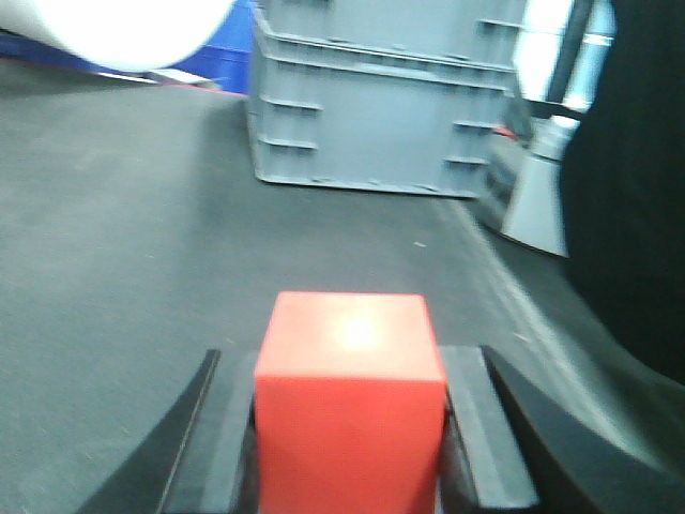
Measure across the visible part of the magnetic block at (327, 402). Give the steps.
Physical size ≈ 3.3 cm
Opposite edges: (254, 402), (446, 402)
Apparent size = 446 − 254 = 192 px
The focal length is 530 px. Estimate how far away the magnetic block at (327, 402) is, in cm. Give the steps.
Distance = focal length × physical size / apparent size = 530 × 3.3 / 192 = 9.1 cm
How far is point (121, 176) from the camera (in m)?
0.821
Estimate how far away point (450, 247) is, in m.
0.777
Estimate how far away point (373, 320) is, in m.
0.105
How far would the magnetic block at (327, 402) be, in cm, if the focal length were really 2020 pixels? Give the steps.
Distance = focal length × physical size / apparent size = 2020 × 3.3 / 192 = 34.7 cm
